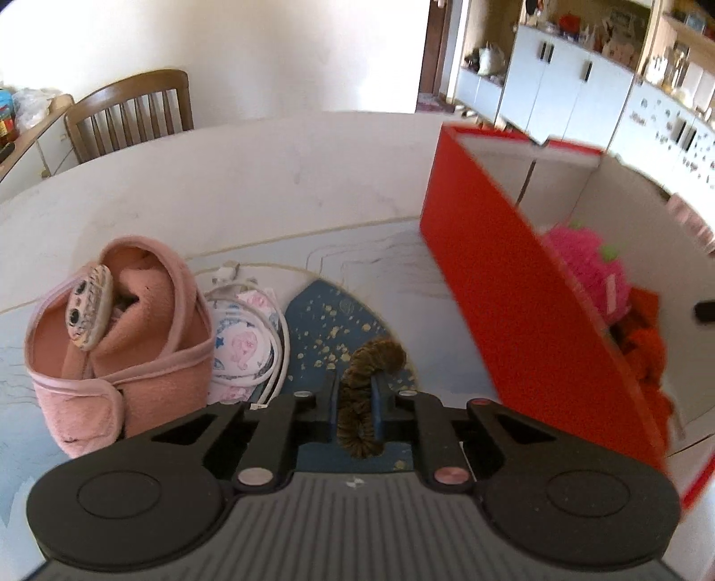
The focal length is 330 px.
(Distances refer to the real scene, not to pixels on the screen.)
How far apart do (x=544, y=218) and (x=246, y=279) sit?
306mm

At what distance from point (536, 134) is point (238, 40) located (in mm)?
1976

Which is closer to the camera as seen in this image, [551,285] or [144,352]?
[551,285]

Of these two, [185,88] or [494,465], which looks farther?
[185,88]

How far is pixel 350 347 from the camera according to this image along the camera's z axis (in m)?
0.22

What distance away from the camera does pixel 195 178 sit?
0.34 m

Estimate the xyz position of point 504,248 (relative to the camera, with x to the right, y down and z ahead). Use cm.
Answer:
(8.2, -2.7, 17.0)

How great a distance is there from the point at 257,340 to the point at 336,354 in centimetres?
5.5

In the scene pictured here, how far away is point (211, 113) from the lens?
954 millimetres

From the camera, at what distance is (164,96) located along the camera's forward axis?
0.77 metres

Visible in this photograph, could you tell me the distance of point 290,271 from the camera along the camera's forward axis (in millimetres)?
262

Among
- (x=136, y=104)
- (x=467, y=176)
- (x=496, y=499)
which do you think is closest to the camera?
(x=496, y=499)

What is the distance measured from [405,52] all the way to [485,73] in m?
1.73

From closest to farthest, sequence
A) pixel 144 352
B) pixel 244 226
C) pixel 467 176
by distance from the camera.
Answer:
pixel 144 352 → pixel 467 176 → pixel 244 226

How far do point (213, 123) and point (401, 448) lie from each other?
1.19m

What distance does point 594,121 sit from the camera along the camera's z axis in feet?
4.49

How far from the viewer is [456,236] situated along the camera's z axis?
0.23 metres

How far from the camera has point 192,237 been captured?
11.07 inches

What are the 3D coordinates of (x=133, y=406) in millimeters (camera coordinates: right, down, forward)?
(-112, 55, 136)

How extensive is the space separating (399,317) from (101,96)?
1.11 m

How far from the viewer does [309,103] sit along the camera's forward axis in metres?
1.05

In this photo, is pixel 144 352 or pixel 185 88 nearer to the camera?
pixel 144 352

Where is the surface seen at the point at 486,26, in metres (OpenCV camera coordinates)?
(1.134, -2.319, 1.987)
